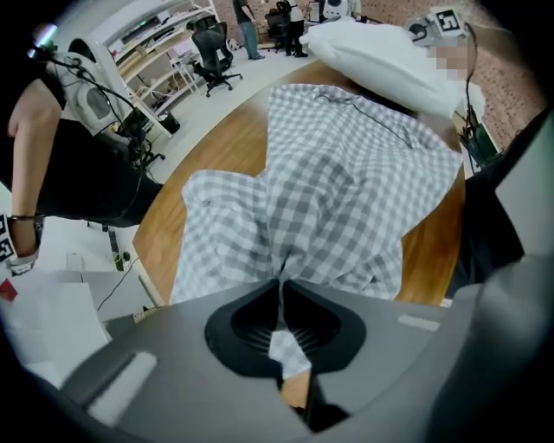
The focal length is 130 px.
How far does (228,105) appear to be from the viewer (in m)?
1.19

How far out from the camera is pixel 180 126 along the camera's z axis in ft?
3.87

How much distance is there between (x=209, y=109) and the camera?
1.21 metres

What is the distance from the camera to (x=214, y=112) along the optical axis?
1.18 m

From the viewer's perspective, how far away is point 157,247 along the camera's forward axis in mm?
191

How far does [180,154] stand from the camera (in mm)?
1064

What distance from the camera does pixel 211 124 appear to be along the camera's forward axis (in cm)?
112.7

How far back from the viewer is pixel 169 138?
1153 millimetres
